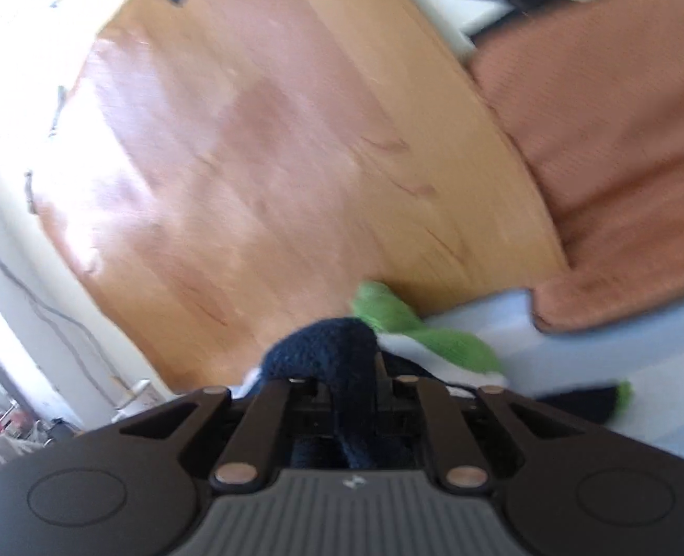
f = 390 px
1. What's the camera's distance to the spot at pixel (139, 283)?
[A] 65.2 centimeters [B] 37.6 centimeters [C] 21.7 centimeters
A
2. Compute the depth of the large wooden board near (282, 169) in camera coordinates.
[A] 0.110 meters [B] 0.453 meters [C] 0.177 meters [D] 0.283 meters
B
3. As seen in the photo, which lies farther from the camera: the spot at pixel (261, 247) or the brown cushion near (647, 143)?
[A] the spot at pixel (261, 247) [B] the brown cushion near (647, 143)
A
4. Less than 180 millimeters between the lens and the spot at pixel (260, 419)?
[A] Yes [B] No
A
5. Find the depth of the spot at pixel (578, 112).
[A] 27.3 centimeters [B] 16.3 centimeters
A
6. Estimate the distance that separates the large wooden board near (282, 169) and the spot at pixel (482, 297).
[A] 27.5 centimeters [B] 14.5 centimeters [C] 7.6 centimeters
A
